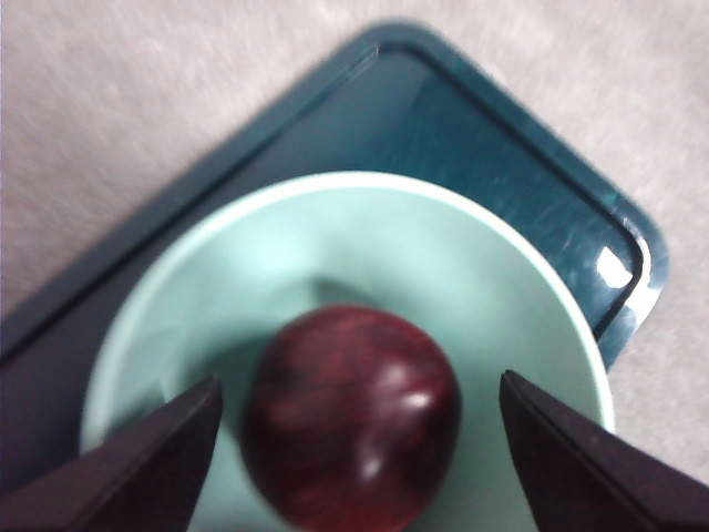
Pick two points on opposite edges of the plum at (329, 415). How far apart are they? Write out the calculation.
True size ≈ 5.2 cm
Opposite edges: (250, 390), (451, 454)
Size in pixels = sqrt((451 - 250)^2 + (454 - 390)^2) = 211 px
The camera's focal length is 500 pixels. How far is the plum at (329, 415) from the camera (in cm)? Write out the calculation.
Depth = focal length * true size / size in pixels = 500 * 5.2 / 211 = 12.3 cm
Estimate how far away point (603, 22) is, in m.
0.251
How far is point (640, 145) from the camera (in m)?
0.232
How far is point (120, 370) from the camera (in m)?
0.114
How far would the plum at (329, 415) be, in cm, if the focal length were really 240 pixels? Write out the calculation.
Depth = focal length * true size / size in pixels = 240 * 5.2 / 211 = 5.9 cm
